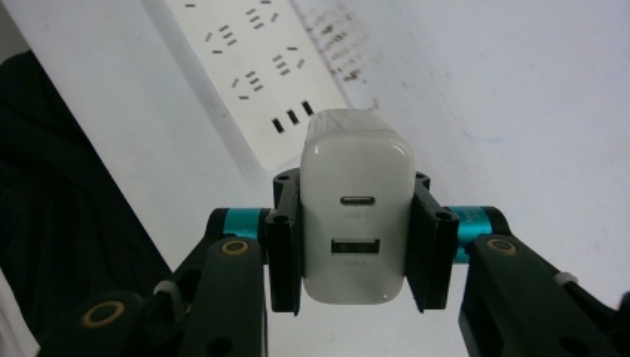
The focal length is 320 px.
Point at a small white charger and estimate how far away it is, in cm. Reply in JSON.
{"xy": [357, 167], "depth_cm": 8.4}
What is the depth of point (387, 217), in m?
0.09
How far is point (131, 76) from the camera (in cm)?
29.0
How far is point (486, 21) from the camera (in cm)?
28.4
